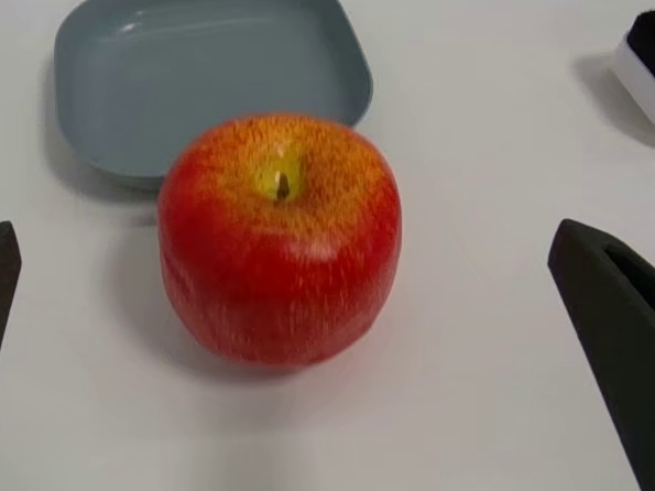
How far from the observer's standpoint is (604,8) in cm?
38.4

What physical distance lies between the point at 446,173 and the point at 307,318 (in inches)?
5.04

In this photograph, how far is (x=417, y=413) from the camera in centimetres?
24.0

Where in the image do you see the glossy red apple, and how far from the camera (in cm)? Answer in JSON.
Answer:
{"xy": [280, 239], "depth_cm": 19.8}

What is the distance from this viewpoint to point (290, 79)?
0.337 m

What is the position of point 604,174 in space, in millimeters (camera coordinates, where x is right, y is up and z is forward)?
(113, 29, 311)

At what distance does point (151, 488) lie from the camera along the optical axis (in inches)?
8.60

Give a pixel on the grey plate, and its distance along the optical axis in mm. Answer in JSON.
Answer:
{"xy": [208, 47], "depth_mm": 348}

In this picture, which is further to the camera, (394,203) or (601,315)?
(394,203)

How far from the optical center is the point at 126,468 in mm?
222

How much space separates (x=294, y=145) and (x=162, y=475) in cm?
11.3

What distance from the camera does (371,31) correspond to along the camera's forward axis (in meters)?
0.366

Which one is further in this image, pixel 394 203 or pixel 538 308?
pixel 538 308

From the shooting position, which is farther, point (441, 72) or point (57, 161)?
point (441, 72)

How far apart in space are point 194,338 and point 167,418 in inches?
1.27

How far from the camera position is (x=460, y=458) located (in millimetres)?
231

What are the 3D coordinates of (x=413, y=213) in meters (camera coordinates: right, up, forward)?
(0.033, 0.013, 0.294)

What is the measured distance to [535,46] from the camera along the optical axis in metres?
0.362

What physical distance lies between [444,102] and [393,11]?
0.072 meters
